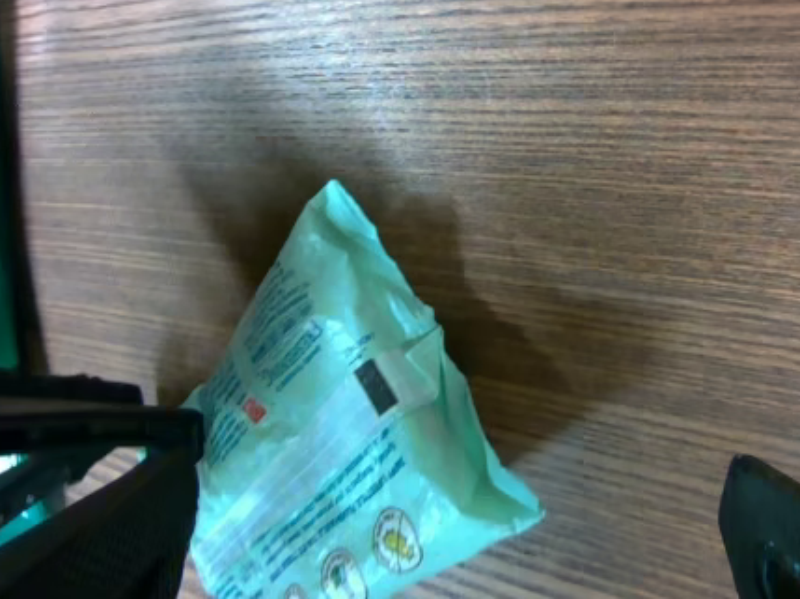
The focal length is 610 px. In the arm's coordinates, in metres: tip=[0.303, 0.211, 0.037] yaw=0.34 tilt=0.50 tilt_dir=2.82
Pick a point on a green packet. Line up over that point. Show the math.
Green packet: pixel (358, 489)
Where the gripper would land: (543, 387)
Gap right in the image ≈ -0.032 m
Gap up in the image ≈ -0.019 m
Image right, in the arm's axes = (cos(yaw), sin(yaw)) = (cos(0.34), sin(0.34)) = (0.943, 0.333)
Image up, in the arm's axes = (-sin(yaw), cos(yaw)) = (-0.333, 0.943)
Move = gap right × image right + gap up × image up = -0.032 × (0.943, 0.333) + (-0.019) × (-0.333, 0.943) = (-0.024, -0.029) m
Goal = tip + move = (0.303, 0.211) + (-0.024, -0.029) = (0.279, 0.182) m
Distance to move = √((-0.024)² + (-0.029)²) = 0.038 m
Lined up to begin with (within 0.02 m)? 0.038 ≥ 0.02, so no
